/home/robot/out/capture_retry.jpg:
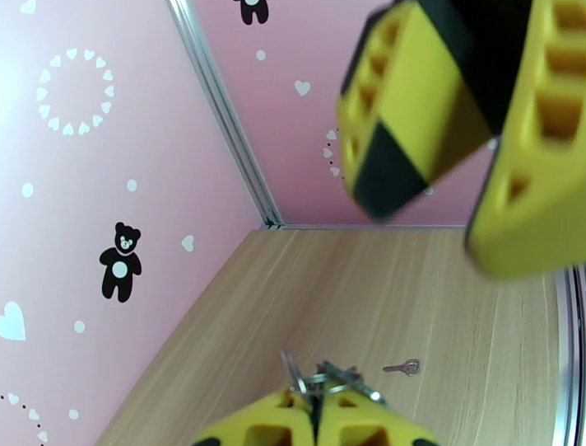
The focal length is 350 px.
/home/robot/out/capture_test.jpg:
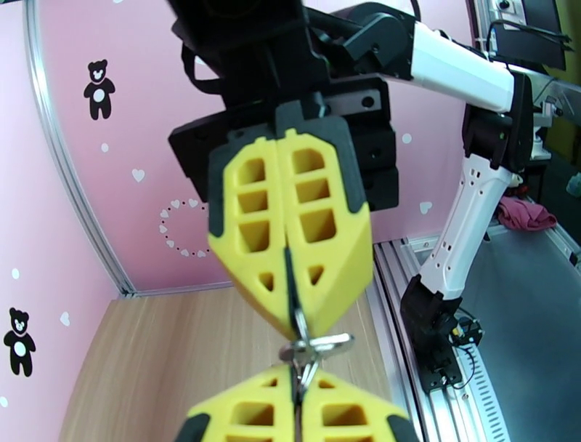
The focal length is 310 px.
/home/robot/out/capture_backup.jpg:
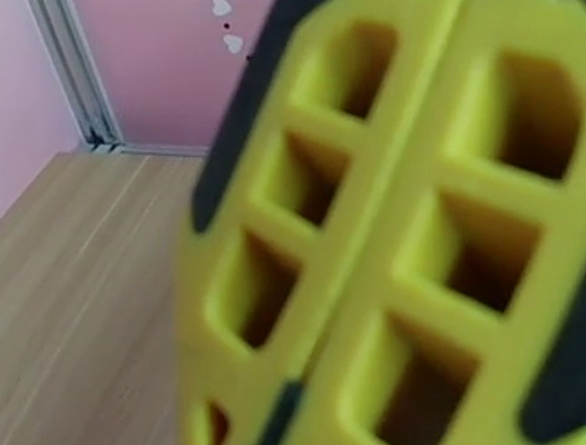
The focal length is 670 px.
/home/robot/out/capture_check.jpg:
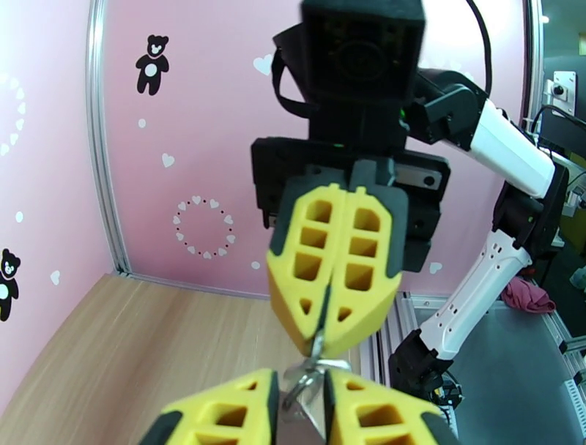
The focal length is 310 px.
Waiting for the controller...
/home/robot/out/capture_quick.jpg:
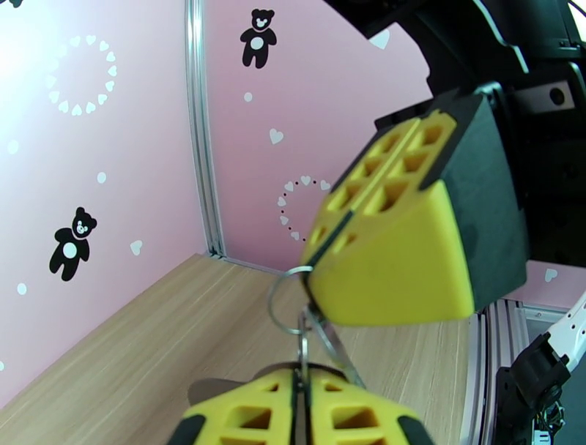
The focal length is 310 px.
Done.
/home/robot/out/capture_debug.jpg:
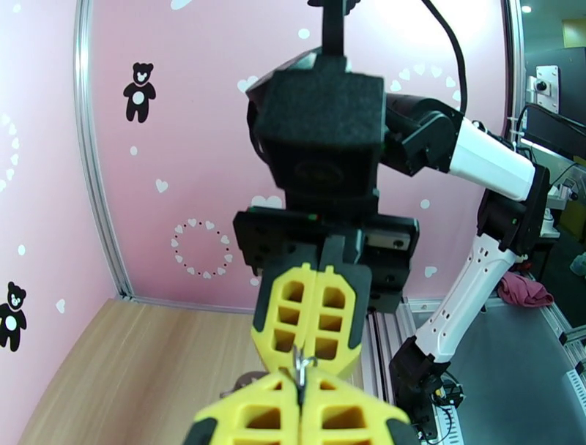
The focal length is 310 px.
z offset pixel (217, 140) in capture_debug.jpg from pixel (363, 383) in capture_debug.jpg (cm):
10.0
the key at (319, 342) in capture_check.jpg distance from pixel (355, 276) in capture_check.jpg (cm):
3.0
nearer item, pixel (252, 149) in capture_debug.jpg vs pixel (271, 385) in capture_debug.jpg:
pixel (271, 385) in capture_debug.jpg
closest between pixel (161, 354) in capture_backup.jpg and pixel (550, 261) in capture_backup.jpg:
pixel (550, 261) in capture_backup.jpg
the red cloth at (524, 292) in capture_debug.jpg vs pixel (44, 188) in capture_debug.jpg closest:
pixel (44, 188) in capture_debug.jpg
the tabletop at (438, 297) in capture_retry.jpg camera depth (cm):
49.8
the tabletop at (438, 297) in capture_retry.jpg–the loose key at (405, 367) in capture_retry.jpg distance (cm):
13.5
